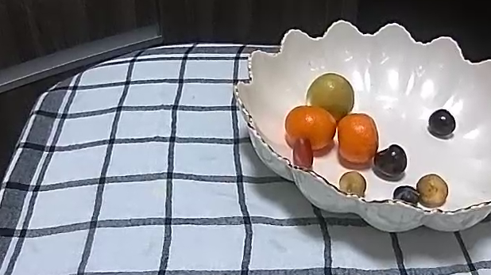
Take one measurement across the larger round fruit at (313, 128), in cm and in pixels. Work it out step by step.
Physical size ≈ 4.5 cm
Opposite edges: (285, 121), (334, 134)
Size in the image = √((334 − 285)² + (134 − 121)²) = 51 px
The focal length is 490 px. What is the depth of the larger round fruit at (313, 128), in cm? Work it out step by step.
Depth = focal length × physical size ÷ size in the image = 490 × 4.5 ÷ 51 = 43.2 cm
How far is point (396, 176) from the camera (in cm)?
41.9
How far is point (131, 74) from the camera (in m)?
0.555
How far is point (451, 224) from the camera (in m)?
0.330
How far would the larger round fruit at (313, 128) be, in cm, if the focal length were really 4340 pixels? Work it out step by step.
Depth = focal length × physical size ÷ size in the image = 4340 × 4.5 ÷ 51 = 382.9 cm
